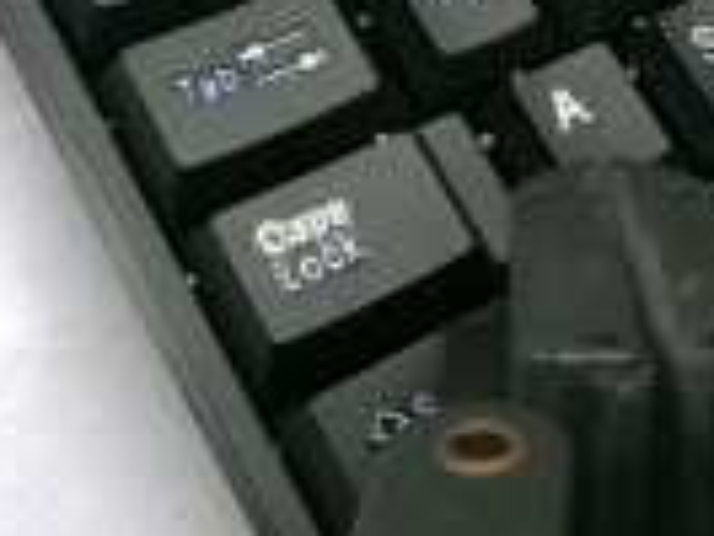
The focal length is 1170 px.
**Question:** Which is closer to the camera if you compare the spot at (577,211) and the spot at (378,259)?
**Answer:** the spot at (577,211)

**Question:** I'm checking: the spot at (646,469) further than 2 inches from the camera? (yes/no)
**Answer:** yes

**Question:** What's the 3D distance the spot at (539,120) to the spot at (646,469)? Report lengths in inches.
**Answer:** 2 inches

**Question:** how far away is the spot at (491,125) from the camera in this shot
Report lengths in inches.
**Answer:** 5 inches

